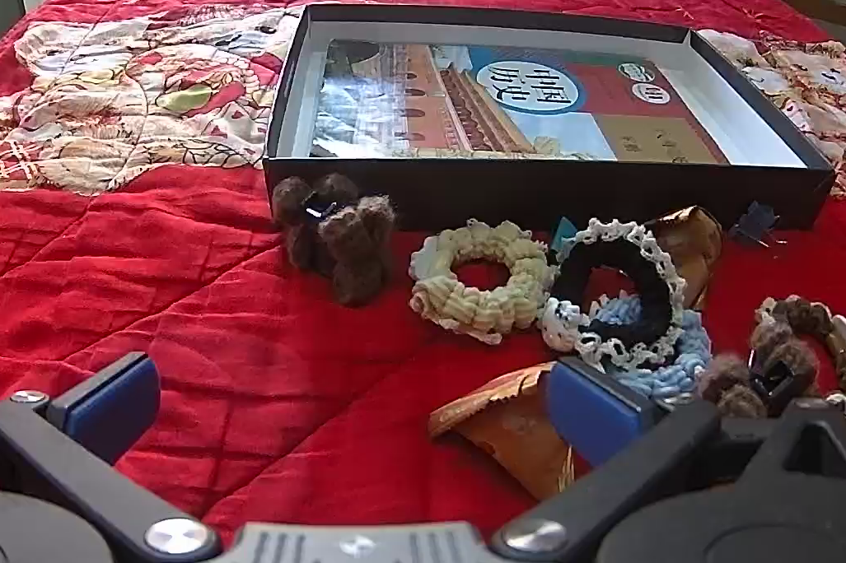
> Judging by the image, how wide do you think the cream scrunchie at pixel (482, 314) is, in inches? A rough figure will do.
Roughly 2 in
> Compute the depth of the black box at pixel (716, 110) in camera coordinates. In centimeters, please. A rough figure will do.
Roughly 38 cm
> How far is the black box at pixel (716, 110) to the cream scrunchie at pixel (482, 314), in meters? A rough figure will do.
Roughly 0.28 m
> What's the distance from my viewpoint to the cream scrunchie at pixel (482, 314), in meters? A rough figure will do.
Roughly 0.23 m
